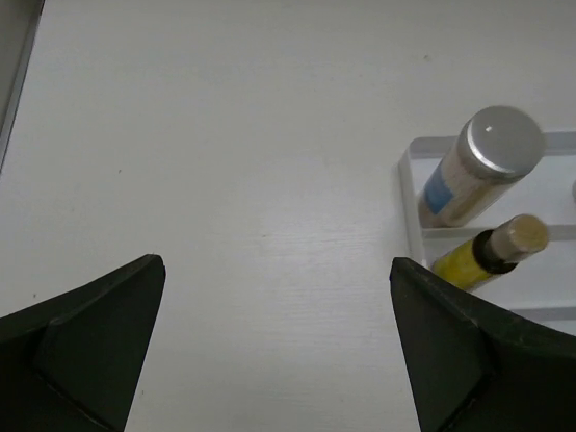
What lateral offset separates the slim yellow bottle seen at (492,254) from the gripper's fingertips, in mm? Approximately 155 millimetres to the right.
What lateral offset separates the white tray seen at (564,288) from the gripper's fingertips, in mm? Approximately 282 millimetres to the right.
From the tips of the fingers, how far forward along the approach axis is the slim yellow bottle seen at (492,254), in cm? About 9.0 centimetres.
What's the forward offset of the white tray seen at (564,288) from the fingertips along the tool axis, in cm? Estimated 12.5 centimetres.
